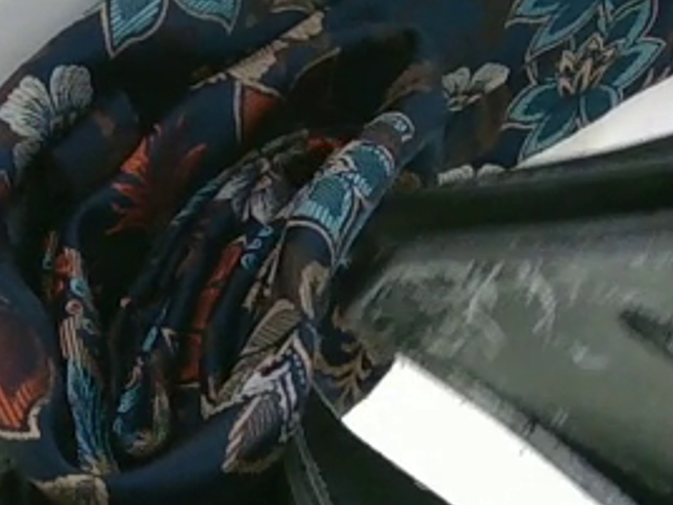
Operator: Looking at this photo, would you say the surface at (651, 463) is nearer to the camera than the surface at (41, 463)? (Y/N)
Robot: N.
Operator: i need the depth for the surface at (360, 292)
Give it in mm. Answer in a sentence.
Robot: Relative to the camera, the surface at (360, 292) sits at a depth of 138 mm.
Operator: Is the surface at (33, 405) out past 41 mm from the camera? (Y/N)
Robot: Y.
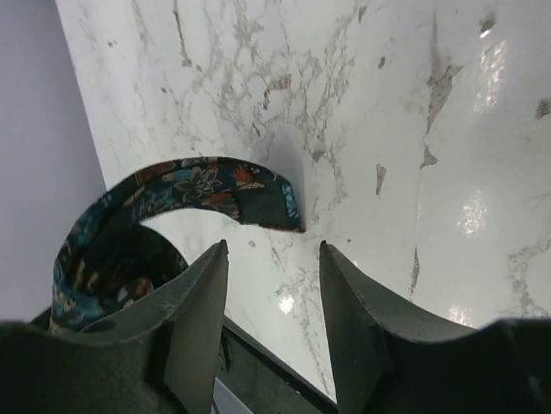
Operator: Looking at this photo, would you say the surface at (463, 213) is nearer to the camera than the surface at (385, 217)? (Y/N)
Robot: Y.
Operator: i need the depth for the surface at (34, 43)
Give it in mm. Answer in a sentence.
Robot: Relative to the camera, the surface at (34, 43) sits at a depth of 599 mm.
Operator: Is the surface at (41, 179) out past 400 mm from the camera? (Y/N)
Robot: Y.
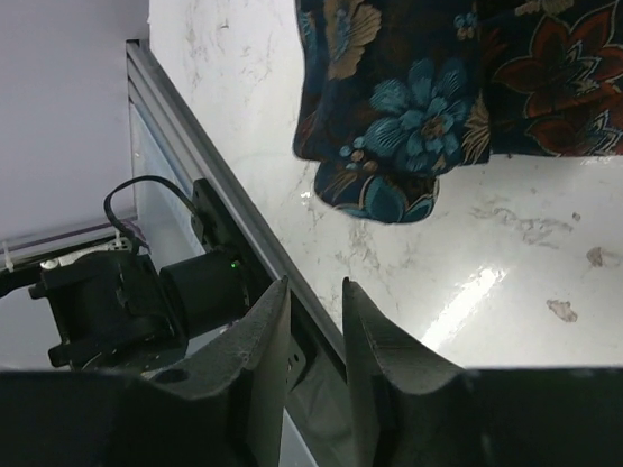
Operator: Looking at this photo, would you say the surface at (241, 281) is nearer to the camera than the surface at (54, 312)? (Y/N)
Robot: N.
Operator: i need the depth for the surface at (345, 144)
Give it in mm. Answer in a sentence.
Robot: Relative to the camera, the surface at (345, 144) sits at a depth of 110 mm.
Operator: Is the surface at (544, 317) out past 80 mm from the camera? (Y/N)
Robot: Y.
